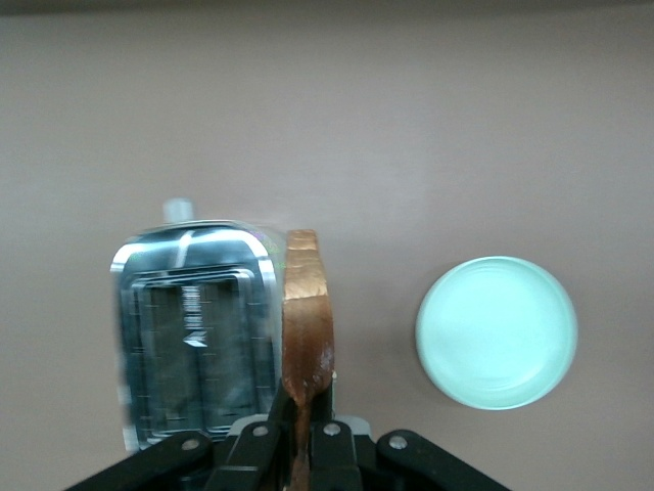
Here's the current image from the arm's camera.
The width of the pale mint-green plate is twenty-one centimetres.
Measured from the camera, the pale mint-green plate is fifty-two centimetres away.
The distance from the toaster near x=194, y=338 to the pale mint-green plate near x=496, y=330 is thirty-eight centimetres.
